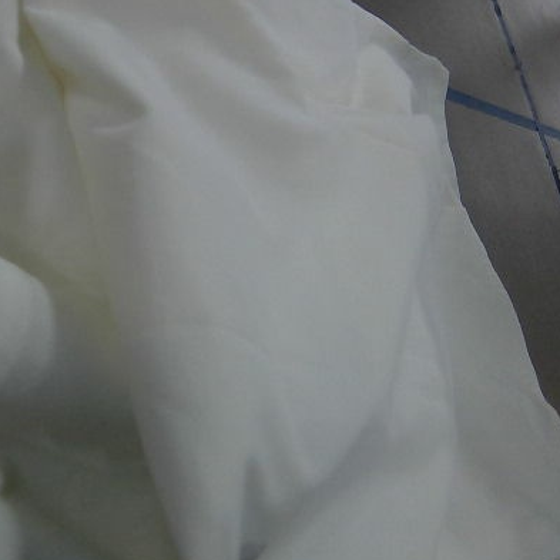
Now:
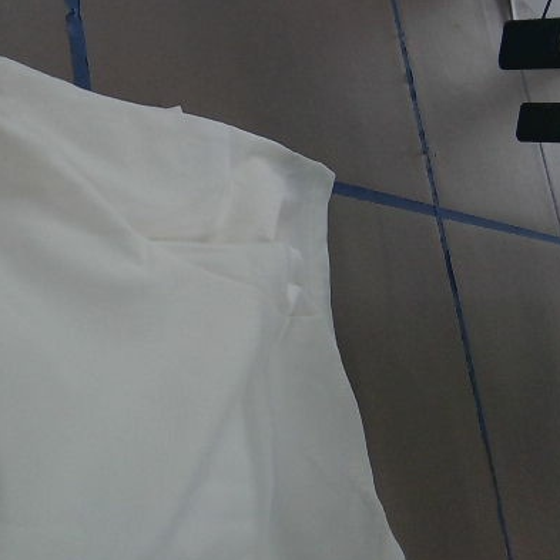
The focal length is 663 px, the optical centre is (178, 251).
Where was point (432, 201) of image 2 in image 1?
[532, 117]
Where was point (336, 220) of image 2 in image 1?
[451, 123]
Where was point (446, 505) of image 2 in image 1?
out of view
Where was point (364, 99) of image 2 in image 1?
[455, 8]
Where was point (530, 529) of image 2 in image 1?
out of view
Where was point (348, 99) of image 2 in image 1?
[441, 6]
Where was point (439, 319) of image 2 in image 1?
[559, 235]
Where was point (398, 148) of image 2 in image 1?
[493, 61]
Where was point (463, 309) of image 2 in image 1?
out of view
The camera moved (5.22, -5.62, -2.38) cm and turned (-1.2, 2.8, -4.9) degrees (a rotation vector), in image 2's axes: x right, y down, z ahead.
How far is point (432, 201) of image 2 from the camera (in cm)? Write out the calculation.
Same point in image 1: (532, 117)
Lens distortion: small
Without the rotation = (532, 117) rotated by (1.2, -2.8, 4.9) degrees = (503, 135)
Shift in x = 503 - 432 = 71 px
Pixels from centre = 503 - 178 = 325 px
Depth = (focal length * move right - pixels from centre * move ahead) / shift = (663 * 5.22 - 325 * (-2.38)) / 71 = (3460.86 - (-773.5)) / 71 = 4234.36 / 71 = 59.6 cm
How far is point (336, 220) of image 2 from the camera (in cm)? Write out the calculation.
Same point in image 1: (451, 123)
Lens distortion: small
Without the rotation = (451, 123) rotated by (1.2, -2.8, 4.9) degrees = (425, 133)
Shift in x = 425 - 336 = 89 px
Pixels from centre = 425 - 178 = 247 px
Depth = (focal length * move right - pixels from centre * move ahead) / shift = (663 * 5.22 - 247 * (-2.38)) / 89 = (3460.86 - (-587.86)) / 89 = 4048.72 / 89 = 45.5 cm
